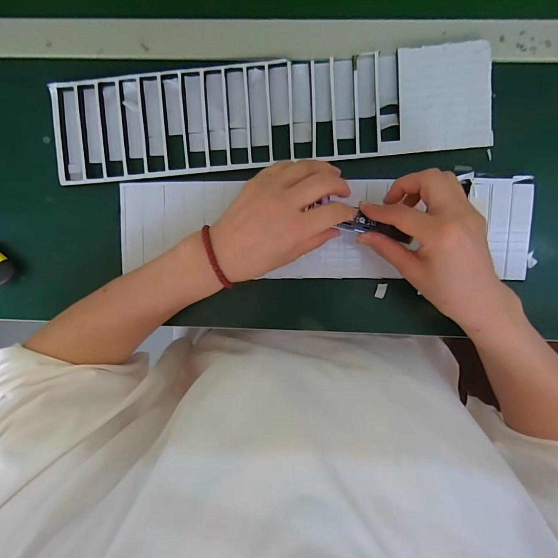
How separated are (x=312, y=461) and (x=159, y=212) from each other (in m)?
0.292

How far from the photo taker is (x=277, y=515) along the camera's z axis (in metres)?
0.182

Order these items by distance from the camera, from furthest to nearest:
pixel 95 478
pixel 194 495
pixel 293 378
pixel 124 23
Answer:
pixel 124 23 > pixel 293 378 > pixel 95 478 > pixel 194 495

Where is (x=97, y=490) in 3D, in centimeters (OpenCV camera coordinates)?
(-12.2, 14.2, 22.1)

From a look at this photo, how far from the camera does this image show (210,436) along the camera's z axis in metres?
0.231

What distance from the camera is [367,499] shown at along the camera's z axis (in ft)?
0.646

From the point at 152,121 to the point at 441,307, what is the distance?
0.361 metres

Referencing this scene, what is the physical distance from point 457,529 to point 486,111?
377 mm

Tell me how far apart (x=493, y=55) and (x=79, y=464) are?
0.530 m

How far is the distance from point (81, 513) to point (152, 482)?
0.046 m

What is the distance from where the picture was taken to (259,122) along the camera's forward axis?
37.0 cm

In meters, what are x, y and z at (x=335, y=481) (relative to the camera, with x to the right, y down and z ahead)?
(0.034, 0.123, 0.201)

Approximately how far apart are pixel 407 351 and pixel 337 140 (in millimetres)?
238

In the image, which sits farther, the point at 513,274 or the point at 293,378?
the point at 513,274

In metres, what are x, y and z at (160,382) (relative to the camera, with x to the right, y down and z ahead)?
(-0.126, 0.110, 0.351)

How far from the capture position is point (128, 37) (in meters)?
0.362

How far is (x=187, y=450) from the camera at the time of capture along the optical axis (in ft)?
0.740

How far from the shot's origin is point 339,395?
0.887 ft

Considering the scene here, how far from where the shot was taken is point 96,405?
27.6 cm

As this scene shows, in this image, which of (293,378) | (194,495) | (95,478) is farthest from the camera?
(293,378)

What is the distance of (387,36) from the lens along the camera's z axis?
0.352 m

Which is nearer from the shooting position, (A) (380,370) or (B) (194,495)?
(B) (194,495)

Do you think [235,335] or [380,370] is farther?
[235,335]
